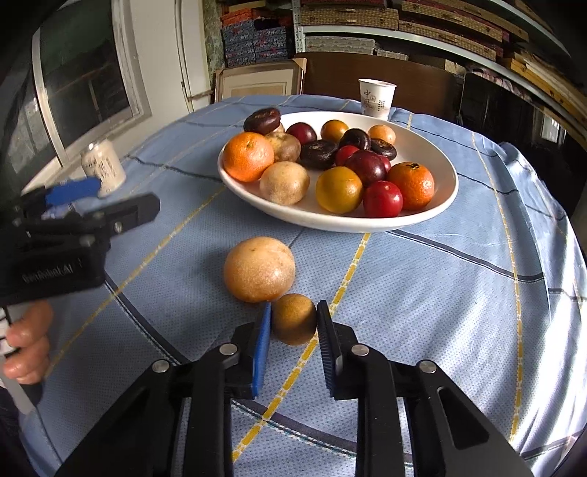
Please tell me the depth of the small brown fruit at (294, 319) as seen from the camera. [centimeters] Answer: It's roughly 11.2 centimeters from the lens.
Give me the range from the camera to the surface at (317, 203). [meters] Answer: 0.193 meters, roughly.
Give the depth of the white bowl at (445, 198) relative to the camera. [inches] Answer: 6.0 inches.
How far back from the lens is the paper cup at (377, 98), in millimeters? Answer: It's roughly 329 millimeters from the lens.
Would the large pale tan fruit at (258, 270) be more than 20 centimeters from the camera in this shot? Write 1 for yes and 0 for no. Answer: 0
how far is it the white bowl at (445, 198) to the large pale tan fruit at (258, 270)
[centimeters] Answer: The distance is about 15.7 centimeters.
